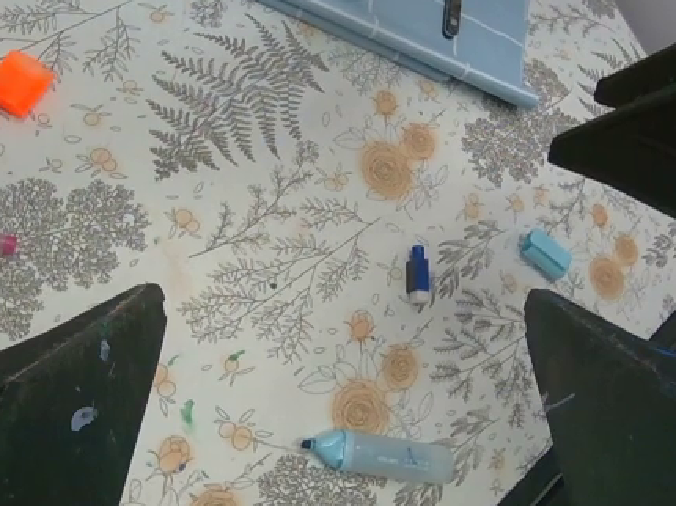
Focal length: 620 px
Query: Always grabbing the leftmost remaining item in view, which of the light blue cap at (544,255) or the orange cap at (18,82) gets picked second? Format: JSON
Result: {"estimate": "the light blue cap"}
Query: If the gripper is at the image centre, which way, left or right, must it move in the image to reach the orange cap at (18,82)? Format: JSON
Result: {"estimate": "left"}
Query: If the image's left-right axis were kept as is, which side of the light blue cap at (544,255) would the dark blue cap at (418,274) be on: left or right? Format: JSON
Result: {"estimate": "left"}
